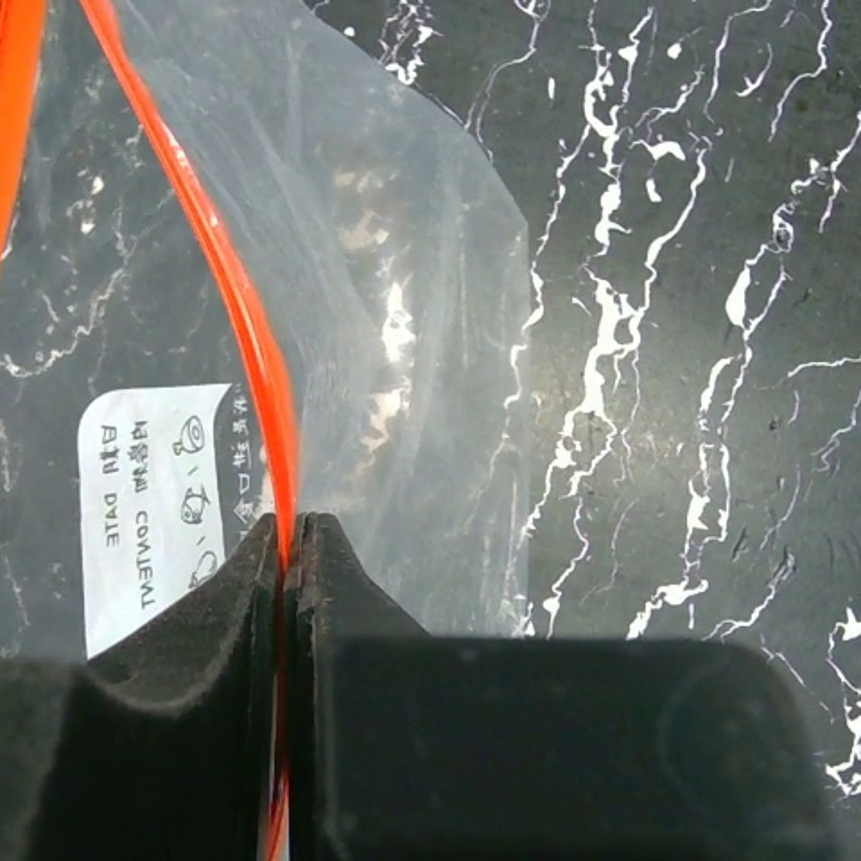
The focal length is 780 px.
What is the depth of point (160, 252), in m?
0.387
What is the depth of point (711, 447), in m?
0.359
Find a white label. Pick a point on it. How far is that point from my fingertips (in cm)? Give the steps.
Where the fingertips would meet: at (289, 528), depth ≈ 14.9 cm
White label: at (149, 506), depth ≈ 38.2 cm
Forward = object depth - fingertip depth = 38.2 - 14.9 = 23.3 cm
Right of the fingertips ≈ -8.1 cm
Down from the fingertips ≈ 1.6 cm
Distance = sqrt(forward^2 + right^2 + down^2) = sqrt(23.3^2 + (-8.1)^2 + 1.6^2) = 24.7 cm
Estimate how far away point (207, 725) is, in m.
0.063
